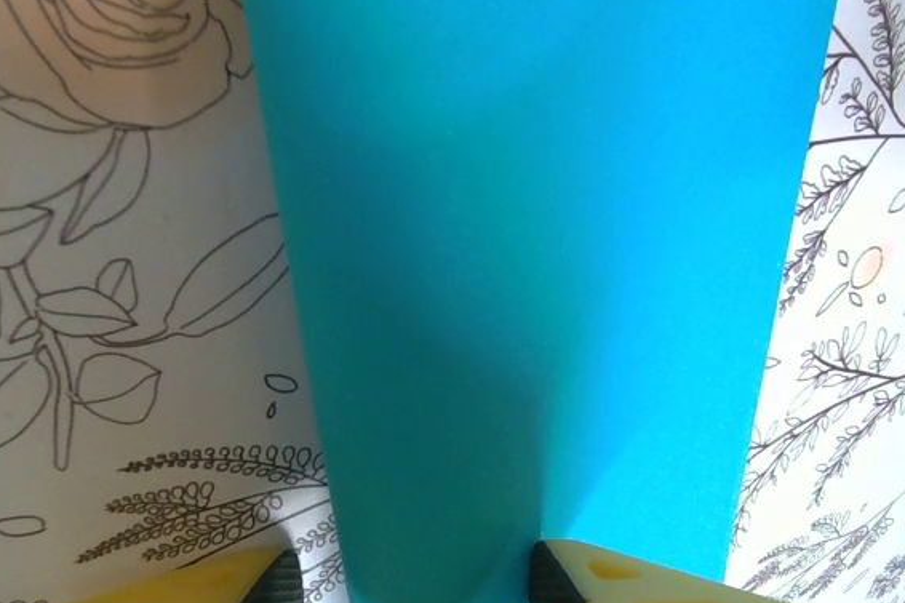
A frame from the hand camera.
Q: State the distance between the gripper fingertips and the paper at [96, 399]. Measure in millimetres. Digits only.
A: 51
